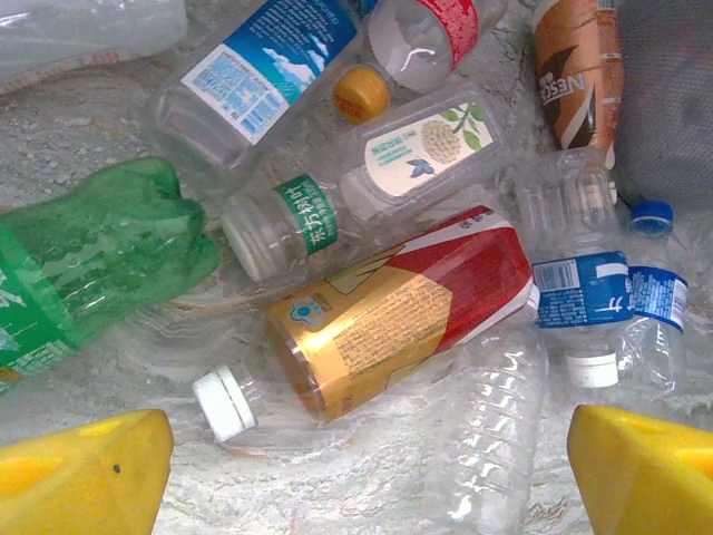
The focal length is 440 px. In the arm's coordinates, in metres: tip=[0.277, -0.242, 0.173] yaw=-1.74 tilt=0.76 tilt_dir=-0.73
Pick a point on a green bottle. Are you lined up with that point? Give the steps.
Green bottle: at (119, 245)
Going straight down, the gripper lands at: (254, 389)
Error right in the image ≈ -0.055 m
Error up in the image ≈ 0.056 m
Image right, in the arm's axes = (cos(yaw), sin(yaw)) = (cos(-1.74), sin(-1.74)) = (-0.168, -0.986)
Image up, in the arm's axes = (-sin(yaw), cos(yaw)) = (0.986, -0.168)
Move = error right × image right + error up × image up = -0.055 × (-0.168, -0.986) + 0.056 × (0.986, -0.168) = (0.064, 0.045) m
Goal = tip + move = (0.277, -0.242) + (0.064, 0.045) = (0.341, -0.197) m
Length of the move = √(0.064² + 0.045²) = 0.078 m
Lined up (within 0.02 m)? 0.078 ≥ 0.02, so no
